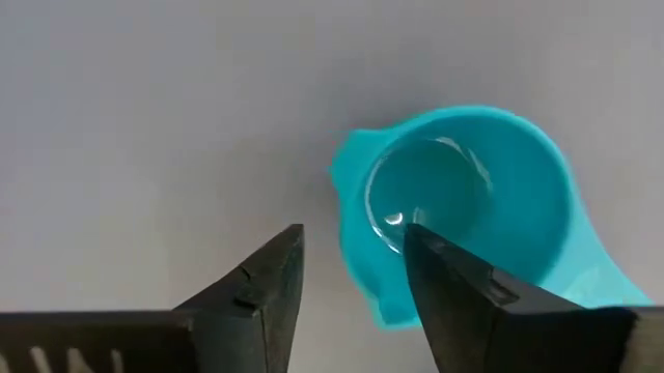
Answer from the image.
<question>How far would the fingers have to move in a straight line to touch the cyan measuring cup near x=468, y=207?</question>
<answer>5.8 cm</answer>
